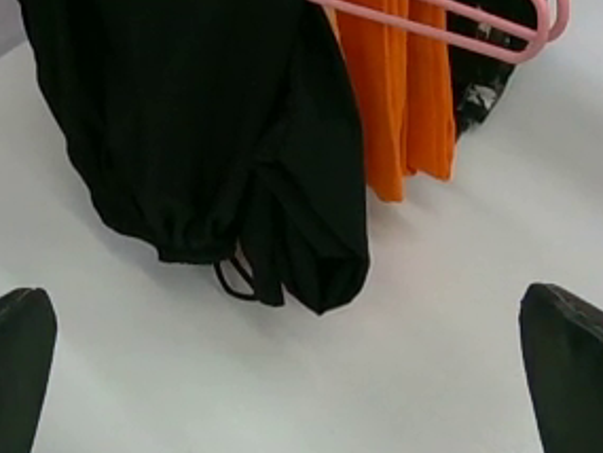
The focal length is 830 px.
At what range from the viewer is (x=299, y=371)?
1.969ft

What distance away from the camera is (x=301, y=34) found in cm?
38.9

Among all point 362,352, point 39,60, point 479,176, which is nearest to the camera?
point 39,60

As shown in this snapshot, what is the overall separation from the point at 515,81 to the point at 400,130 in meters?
0.233

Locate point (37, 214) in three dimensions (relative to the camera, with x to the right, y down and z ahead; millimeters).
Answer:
(-220, -10, 679)

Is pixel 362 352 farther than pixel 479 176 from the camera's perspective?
No

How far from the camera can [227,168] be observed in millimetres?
458

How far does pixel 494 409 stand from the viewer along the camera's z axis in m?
0.582

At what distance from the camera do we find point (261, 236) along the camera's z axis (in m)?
0.498

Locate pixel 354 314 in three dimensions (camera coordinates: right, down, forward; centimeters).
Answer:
(3.9, 6.5, 62.4)

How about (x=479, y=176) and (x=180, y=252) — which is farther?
(x=479, y=176)

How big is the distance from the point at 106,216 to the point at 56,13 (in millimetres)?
157

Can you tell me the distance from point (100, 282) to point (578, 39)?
19.23 inches

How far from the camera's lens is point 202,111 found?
438 millimetres

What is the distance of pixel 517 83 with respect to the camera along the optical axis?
2.440ft

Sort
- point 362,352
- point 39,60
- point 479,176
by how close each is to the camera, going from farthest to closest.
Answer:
point 479,176 → point 362,352 → point 39,60

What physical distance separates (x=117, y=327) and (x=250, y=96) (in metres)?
0.274

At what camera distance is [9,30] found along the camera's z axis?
2.595ft

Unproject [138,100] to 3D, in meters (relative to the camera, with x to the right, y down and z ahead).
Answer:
(-0.094, -0.072, 0.470)

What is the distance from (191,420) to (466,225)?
262mm

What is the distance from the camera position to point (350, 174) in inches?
17.60

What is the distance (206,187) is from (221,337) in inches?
6.78
